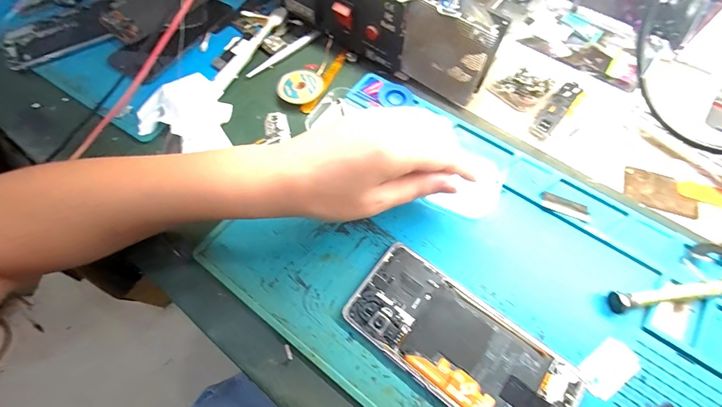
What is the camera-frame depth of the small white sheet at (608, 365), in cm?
23.1
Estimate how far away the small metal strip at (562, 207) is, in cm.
28.4
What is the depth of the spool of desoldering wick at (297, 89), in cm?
34.3
